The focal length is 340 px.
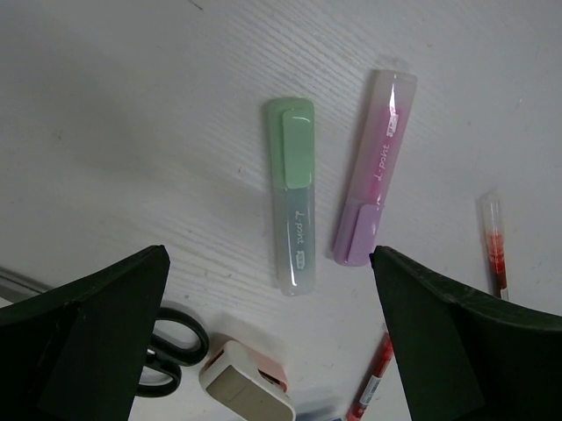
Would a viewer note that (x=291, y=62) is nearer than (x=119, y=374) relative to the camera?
No

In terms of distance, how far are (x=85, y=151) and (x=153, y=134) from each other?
1.29 inches

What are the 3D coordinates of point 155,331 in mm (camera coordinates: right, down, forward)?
(-79, 72, 211)

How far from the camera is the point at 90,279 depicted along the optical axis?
0.10 m

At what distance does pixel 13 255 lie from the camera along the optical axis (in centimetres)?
17.4

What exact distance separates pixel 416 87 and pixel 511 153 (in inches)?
3.62

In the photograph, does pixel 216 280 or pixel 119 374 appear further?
pixel 216 280

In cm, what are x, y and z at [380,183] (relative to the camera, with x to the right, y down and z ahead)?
(5.7, -1.9, 20.2)

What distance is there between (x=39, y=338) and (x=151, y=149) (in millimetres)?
118

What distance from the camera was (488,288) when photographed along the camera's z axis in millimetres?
275

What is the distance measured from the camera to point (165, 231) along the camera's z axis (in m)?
0.19

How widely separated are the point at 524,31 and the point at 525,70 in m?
0.02

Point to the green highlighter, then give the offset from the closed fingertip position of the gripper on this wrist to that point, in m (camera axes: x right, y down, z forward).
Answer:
[294, 206], offset (0.012, -0.021, 0.049)

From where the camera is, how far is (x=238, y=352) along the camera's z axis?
21.6cm

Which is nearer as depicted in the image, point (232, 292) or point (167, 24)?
point (167, 24)

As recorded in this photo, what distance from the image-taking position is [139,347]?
0.393 feet

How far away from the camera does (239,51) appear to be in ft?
0.54

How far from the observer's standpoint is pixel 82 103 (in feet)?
0.52
